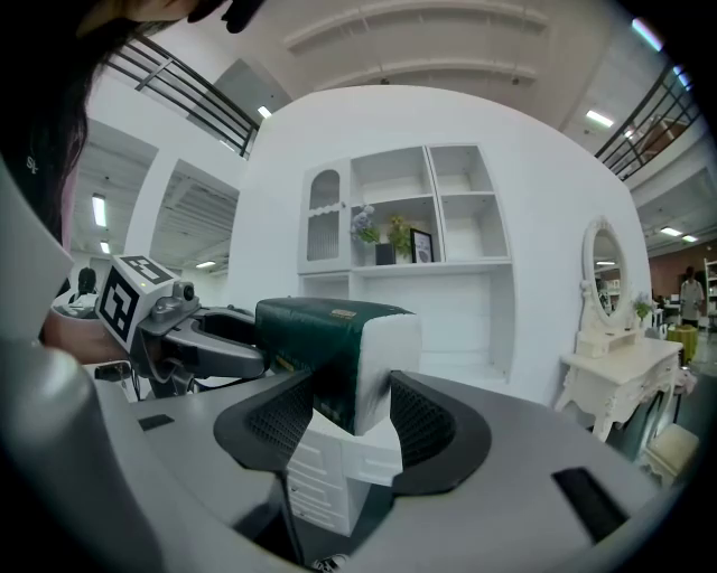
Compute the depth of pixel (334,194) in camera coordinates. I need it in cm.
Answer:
Approximately 82.1 cm.
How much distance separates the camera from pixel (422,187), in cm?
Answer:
Approximately 90.7 cm.
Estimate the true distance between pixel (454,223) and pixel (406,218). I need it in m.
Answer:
Approximately 0.281 m.
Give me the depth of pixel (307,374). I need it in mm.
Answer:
Approximately 100 mm.
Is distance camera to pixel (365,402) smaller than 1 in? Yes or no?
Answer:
No.
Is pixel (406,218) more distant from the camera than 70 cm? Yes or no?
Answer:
Yes.
